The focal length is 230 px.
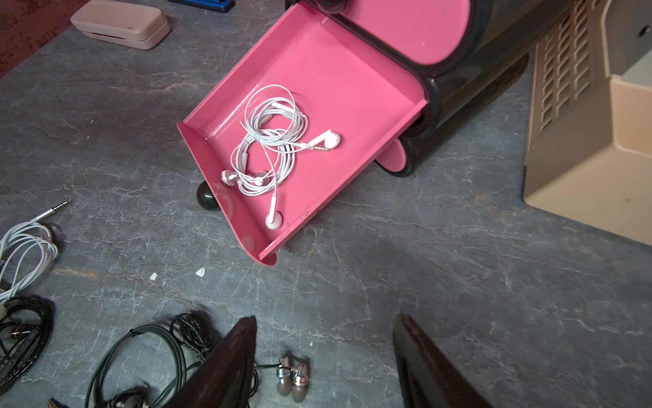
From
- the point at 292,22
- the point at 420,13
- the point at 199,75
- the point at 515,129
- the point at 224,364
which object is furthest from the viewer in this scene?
the point at 199,75

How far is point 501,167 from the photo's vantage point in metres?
0.259

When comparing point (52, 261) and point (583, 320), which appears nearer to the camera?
point (583, 320)

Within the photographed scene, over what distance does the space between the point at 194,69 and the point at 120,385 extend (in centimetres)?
38.4

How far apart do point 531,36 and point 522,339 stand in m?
0.239

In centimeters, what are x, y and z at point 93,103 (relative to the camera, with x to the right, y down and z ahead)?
(-34.8, -13.6, 34.7)

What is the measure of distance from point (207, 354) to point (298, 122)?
206 millimetres

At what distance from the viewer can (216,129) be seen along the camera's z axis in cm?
26.3

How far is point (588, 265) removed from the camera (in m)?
0.211

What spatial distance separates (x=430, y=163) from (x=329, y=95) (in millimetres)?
138

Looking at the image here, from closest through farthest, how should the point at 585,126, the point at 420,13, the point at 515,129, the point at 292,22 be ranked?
the point at 420,13, the point at 585,126, the point at 292,22, the point at 515,129

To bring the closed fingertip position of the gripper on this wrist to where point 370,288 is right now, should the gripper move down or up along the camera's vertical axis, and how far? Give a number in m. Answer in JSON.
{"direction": "down", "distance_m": 0.027}

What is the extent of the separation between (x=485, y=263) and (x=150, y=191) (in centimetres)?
37.2

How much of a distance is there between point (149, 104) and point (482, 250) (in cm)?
46.3

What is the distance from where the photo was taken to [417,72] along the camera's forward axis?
15.6 cm

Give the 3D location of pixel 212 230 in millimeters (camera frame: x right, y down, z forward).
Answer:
(-119, 31, 250)

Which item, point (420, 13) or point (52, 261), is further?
point (52, 261)

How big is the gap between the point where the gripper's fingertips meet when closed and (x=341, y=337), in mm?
123

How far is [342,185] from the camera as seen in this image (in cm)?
17.8

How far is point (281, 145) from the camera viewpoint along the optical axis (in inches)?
8.84

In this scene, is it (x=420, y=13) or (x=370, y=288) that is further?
(x=370, y=288)

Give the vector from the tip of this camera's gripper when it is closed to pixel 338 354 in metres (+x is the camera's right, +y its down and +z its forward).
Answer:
(0.014, 0.072, 0.099)

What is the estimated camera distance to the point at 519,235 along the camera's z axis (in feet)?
0.743

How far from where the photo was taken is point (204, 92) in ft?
1.123

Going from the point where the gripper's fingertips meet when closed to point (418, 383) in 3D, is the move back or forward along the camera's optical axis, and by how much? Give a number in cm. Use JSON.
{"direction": "back", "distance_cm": 2.7}

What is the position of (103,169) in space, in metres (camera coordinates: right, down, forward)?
(-0.280, -0.035, 0.293)

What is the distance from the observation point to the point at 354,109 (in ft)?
0.716
